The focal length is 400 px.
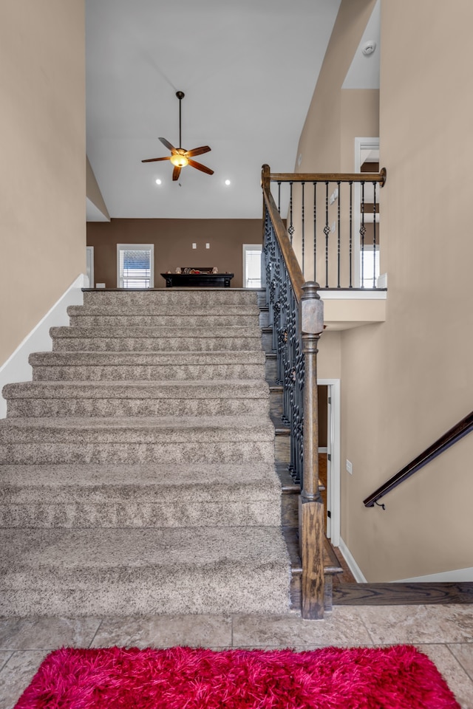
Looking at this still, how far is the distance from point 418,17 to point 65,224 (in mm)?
3155

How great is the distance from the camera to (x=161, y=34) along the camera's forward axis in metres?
5.61

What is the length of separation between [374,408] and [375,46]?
3736 millimetres

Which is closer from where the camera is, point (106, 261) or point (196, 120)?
point (196, 120)

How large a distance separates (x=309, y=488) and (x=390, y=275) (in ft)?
7.81

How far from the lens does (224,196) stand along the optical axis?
8.97 m

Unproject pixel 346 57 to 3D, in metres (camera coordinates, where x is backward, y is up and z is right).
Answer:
(-4.62, 3.47, 1.28)

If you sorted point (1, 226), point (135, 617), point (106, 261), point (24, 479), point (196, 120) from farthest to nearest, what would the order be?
1. point (106, 261)
2. point (196, 120)
3. point (1, 226)
4. point (24, 479)
5. point (135, 617)

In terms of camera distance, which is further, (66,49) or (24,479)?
(66,49)

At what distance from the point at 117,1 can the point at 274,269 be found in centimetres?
487

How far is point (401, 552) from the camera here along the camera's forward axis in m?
2.93

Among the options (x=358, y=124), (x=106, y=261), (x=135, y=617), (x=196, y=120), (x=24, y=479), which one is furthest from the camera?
(x=106, y=261)

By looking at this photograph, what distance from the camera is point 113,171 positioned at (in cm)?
845

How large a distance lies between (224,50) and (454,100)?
16.2 feet

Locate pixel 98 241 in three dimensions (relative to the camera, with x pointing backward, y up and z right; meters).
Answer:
(-9.51, 2.73, -3.32)

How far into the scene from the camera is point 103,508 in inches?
72.0

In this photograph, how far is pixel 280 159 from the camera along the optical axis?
817 centimetres

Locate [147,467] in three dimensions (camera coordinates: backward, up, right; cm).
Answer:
(-210, -60, -47)

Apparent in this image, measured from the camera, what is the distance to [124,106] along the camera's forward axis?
7.04m

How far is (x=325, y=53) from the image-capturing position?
582cm

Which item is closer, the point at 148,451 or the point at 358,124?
the point at 148,451

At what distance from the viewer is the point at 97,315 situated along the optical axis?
352cm

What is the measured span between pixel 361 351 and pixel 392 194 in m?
1.49
